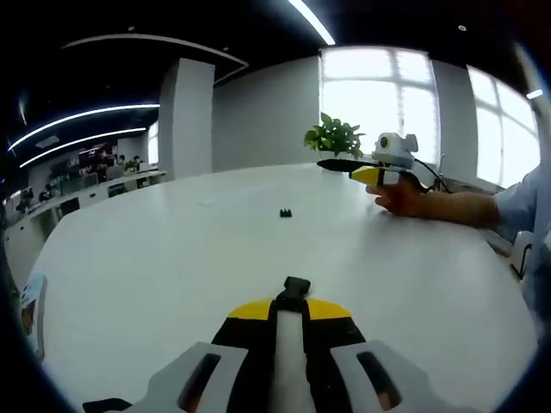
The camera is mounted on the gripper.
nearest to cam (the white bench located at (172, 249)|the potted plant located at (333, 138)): the white bench
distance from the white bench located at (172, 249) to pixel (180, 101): 298.0 centimetres
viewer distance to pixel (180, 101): 207.4 centimetres
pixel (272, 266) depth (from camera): 18.0 centimetres
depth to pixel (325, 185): 62.2 centimetres
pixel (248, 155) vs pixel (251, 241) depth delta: 284.4 centimetres
